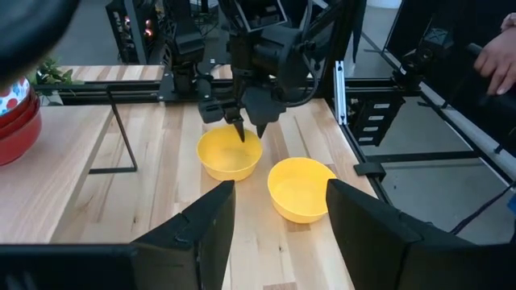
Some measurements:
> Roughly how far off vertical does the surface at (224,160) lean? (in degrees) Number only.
86
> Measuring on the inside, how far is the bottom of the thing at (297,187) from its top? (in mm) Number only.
41
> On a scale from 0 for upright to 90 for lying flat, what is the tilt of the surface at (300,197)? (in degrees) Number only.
89
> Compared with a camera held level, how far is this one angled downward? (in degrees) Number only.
44
